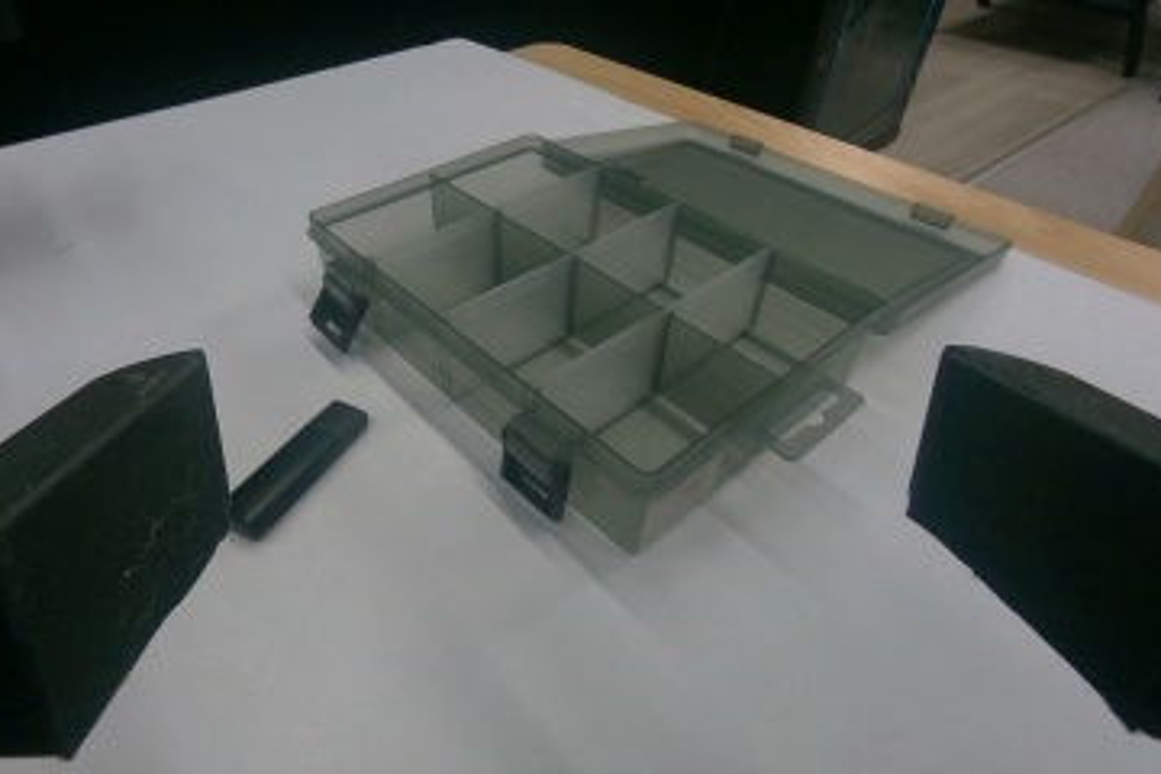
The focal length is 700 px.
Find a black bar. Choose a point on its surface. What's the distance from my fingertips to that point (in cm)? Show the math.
Where the fingertips would meet: at (573, 440), depth ≈ 11.2 cm
Black bar: at (301, 469), depth ≈ 23.6 cm
Ahead = object depth - fingertip depth = 23.6 - 11.2 = 12.4 cm
Right of the fingertips ≈ -8.1 cm
Down from the fingertips ≈ 1.9 cm
Total distance = √(ahead² + right² + down²) = √(12.4² + (-8.1)² + 1.9²) = 14.9 cm
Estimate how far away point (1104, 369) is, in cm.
28.1
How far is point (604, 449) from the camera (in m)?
0.197
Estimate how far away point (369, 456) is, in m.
0.251
